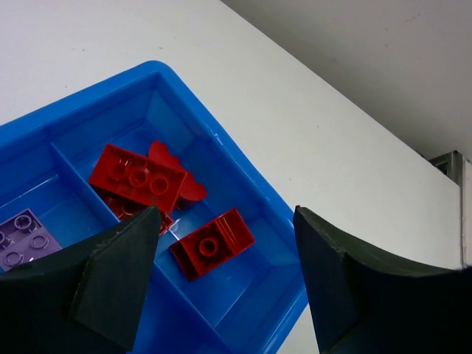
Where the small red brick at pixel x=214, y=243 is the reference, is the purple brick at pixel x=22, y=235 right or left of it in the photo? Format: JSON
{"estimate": "left"}
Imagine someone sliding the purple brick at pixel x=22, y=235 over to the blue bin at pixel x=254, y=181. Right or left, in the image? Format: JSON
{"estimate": "right"}
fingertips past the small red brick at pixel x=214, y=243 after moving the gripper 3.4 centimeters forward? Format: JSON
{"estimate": true}
